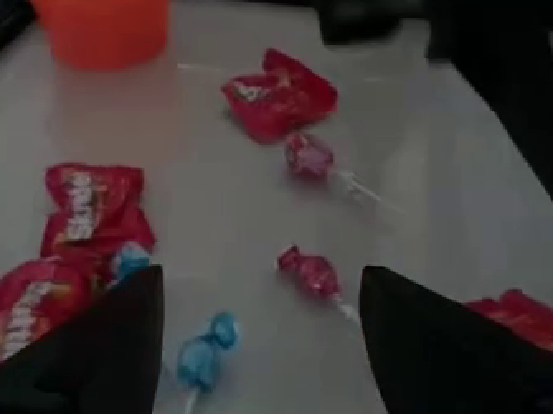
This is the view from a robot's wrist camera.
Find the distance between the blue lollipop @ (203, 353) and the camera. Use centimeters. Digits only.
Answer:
24.4
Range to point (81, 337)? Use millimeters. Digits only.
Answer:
70
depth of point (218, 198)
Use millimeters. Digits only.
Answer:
346
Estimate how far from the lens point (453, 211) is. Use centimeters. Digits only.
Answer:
34.8
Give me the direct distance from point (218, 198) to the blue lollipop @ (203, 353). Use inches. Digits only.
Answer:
4.9
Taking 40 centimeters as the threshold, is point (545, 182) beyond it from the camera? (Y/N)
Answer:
N.
